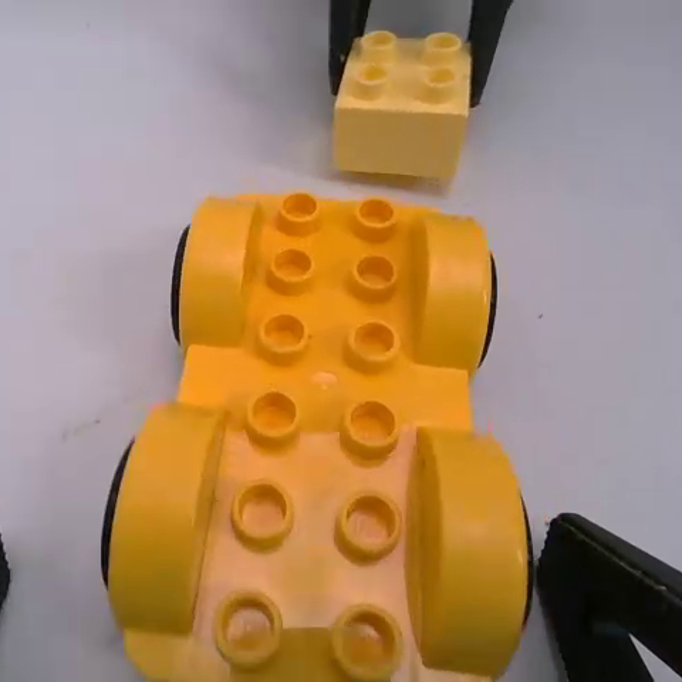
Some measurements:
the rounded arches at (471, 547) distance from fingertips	35 millimetres
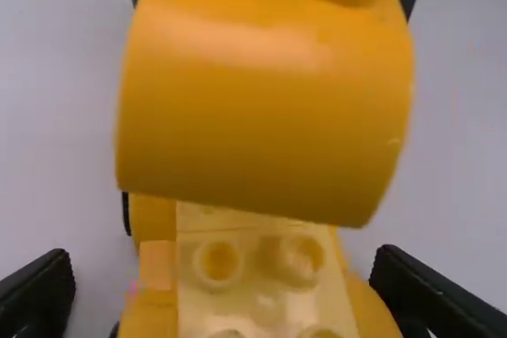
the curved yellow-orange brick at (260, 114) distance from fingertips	67 millimetres
